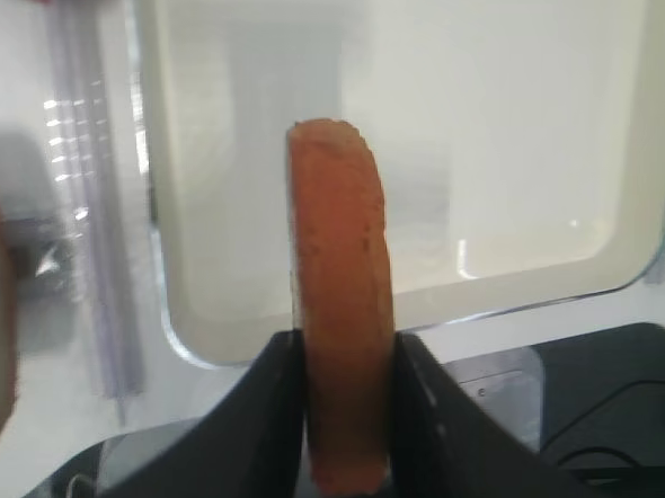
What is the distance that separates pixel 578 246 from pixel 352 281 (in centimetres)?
23.8

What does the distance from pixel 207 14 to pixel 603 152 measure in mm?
208

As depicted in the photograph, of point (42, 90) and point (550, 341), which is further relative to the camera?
point (550, 341)

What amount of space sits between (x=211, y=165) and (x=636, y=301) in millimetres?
254

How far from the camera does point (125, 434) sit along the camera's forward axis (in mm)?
261

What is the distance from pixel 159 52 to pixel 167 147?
37 millimetres

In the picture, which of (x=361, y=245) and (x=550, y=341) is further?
(x=550, y=341)

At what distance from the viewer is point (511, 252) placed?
29.1cm

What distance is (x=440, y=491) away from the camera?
0.069 meters

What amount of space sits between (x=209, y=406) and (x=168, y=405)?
0.73 inches

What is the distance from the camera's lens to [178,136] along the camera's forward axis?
0.228 m

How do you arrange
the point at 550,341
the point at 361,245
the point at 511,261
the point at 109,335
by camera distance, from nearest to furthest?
1. the point at 361,245
2. the point at 109,335
3. the point at 511,261
4. the point at 550,341

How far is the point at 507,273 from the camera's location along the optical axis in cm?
29.4

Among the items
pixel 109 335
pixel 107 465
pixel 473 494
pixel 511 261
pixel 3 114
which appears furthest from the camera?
pixel 511 261

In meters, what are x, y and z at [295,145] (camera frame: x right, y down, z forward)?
(-0.008, -0.022, 0.119)

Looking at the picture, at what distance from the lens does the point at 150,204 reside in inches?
9.13

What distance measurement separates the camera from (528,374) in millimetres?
601

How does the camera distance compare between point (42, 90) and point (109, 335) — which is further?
point (109, 335)

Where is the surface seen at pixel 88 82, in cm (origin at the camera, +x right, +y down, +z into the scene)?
(-9.3, -6.4, 21.2)

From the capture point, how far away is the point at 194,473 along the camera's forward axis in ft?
0.226

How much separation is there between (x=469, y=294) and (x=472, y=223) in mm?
36

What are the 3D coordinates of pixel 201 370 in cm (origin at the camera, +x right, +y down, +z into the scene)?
(-6.1, 5.6, 26.2)

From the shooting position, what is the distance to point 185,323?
252 mm
